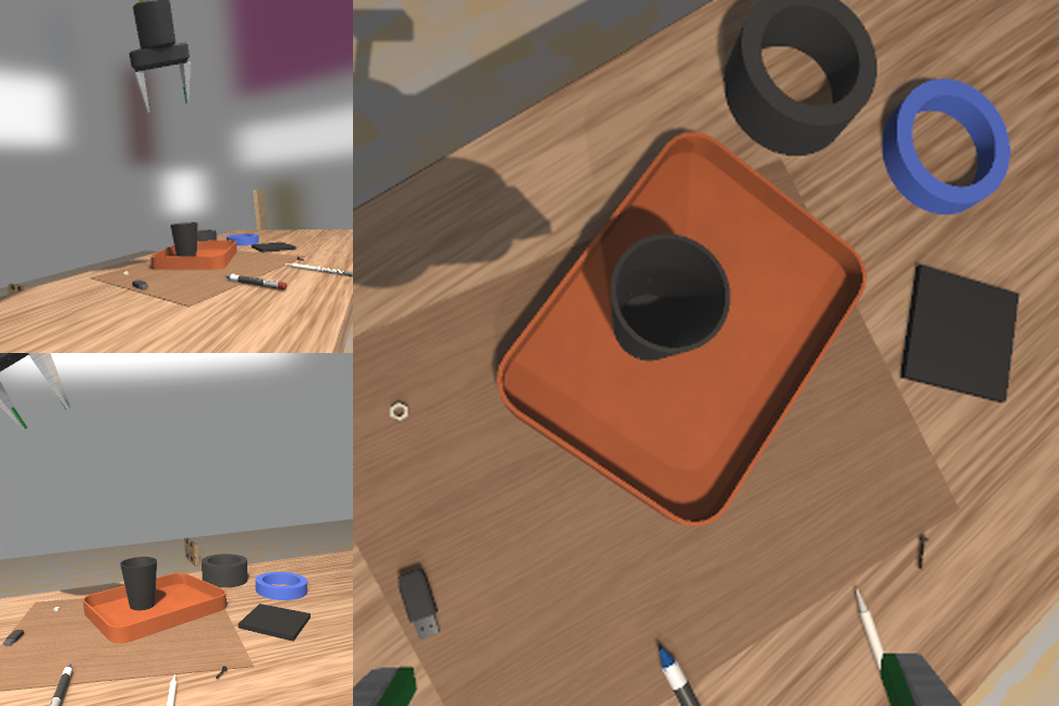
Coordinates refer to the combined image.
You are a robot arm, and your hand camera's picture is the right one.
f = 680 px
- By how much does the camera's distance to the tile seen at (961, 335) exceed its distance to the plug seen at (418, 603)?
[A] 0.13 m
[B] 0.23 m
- [A] 0.13 m
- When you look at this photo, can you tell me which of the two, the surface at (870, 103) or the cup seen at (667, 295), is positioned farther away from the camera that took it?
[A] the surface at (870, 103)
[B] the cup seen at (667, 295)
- [A] the surface at (870, 103)
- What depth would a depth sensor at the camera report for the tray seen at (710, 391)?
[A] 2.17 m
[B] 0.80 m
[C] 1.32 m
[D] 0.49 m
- [D] 0.49 m
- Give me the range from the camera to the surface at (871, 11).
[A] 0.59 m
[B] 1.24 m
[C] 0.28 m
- [A] 0.59 m
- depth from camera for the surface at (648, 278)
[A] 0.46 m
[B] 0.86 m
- [A] 0.46 m
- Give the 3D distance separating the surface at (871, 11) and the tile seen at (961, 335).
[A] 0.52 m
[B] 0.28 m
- [B] 0.28 m
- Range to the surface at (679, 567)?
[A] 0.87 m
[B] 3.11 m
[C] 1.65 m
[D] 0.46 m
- [D] 0.46 m
